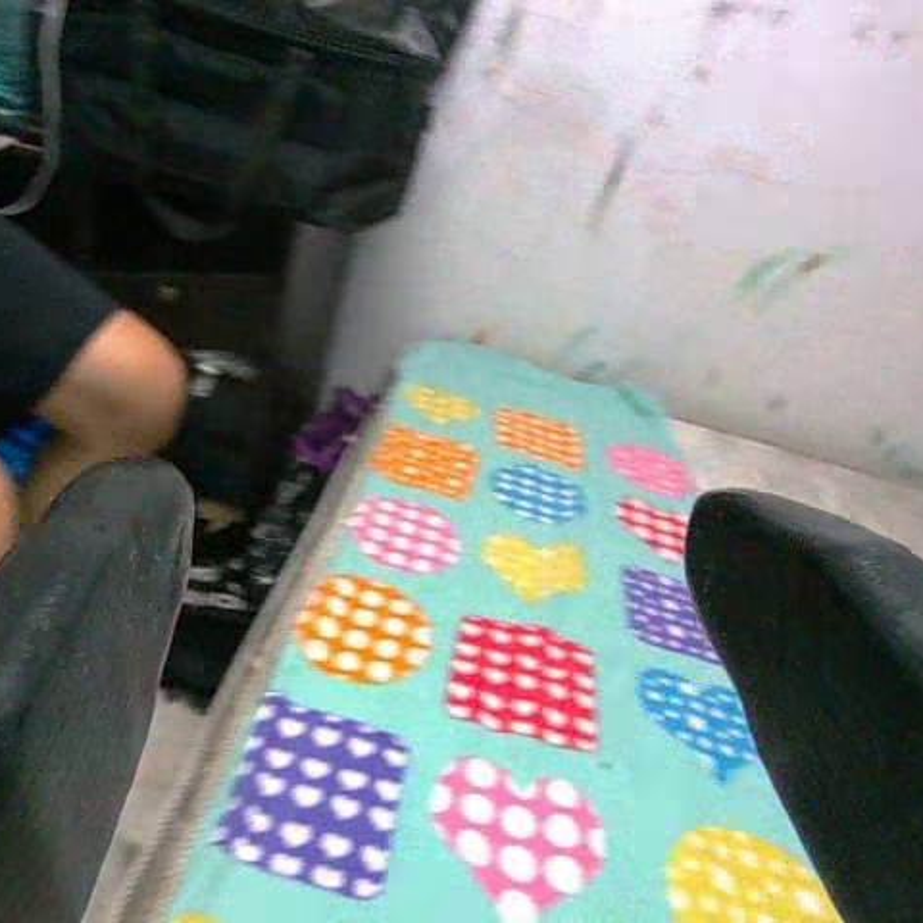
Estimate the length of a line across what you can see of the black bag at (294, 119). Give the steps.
Actual span: about 43.7 cm
Edge pixels: (68, 119), (425, 119)
Span in pixels = 425 - 68 = 357 px
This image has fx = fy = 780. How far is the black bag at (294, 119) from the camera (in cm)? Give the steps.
Depth = focal length * actual span / span in pixels = 780 * 43.7 / 357 = 95.5 cm
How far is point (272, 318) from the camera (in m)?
1.05
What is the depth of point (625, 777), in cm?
62.3
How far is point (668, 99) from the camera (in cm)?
117.7
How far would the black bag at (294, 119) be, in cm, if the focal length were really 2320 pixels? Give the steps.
Depth = focal length * actual span / span in pixels = 2320 * 43.7 / 357 = 284.0 cm
